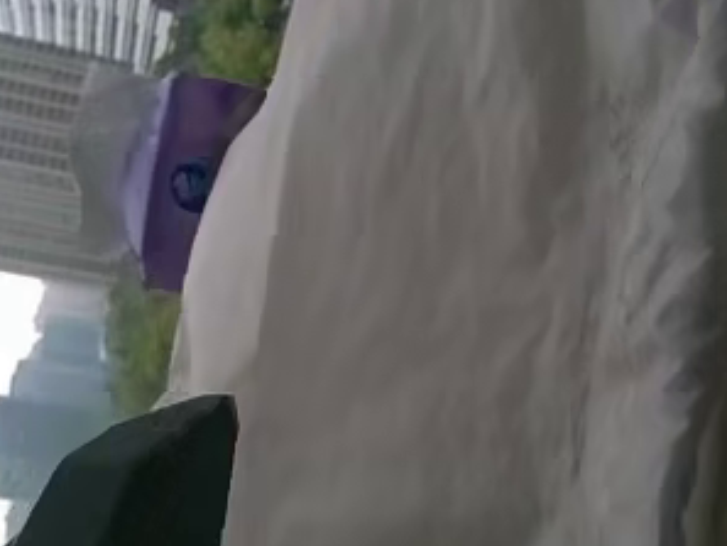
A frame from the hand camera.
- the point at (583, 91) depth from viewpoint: 11.6 centimeters
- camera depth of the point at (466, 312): 13.3 centimeters
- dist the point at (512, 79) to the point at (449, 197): 2.0 centimeters
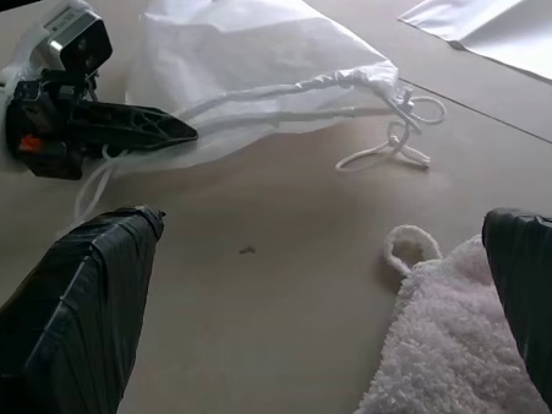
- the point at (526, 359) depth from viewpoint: 8.6 centimeters
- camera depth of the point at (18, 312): 6.2 centimeters
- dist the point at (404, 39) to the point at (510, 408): 34.9 centimeters
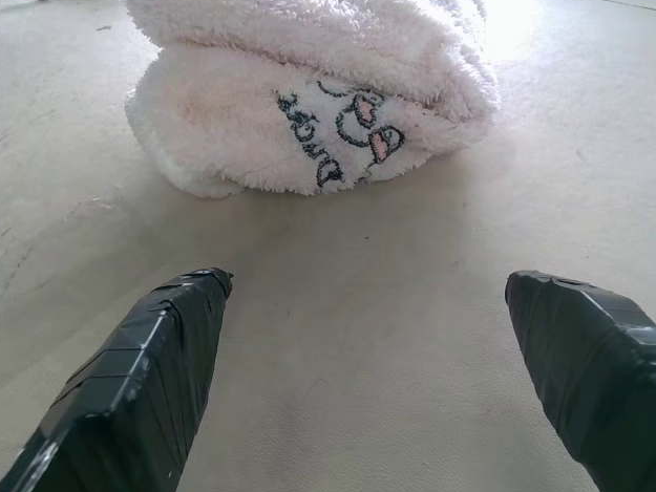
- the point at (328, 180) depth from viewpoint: 15.2 centimeters
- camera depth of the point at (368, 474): 9.3 centimeters
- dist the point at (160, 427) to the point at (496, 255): 10.5 centimeters
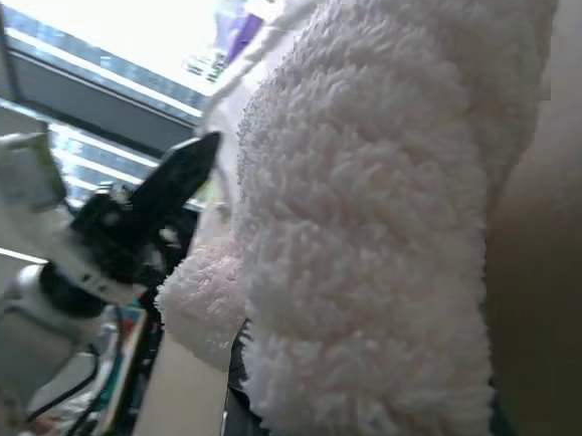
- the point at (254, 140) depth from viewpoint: 7.0 centimeters
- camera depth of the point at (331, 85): 6.3 centimeters
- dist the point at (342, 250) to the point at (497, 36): 4.4 centimeters
